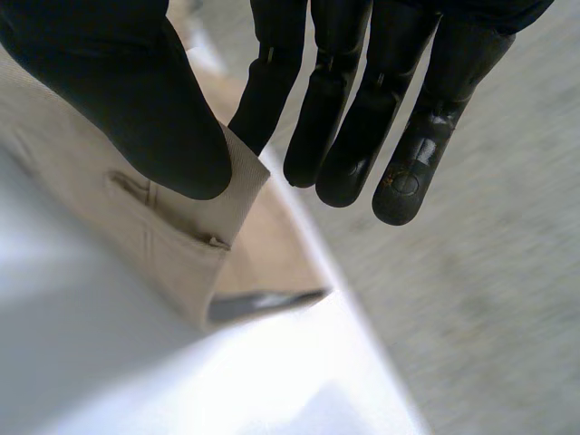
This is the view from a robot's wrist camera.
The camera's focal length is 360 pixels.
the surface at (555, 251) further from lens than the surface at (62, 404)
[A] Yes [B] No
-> [A] Yes
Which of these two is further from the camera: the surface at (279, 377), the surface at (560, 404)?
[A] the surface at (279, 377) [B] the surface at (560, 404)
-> [B] the surface at (560, 404)
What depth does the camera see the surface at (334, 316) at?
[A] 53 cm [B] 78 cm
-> [A] 53 cm
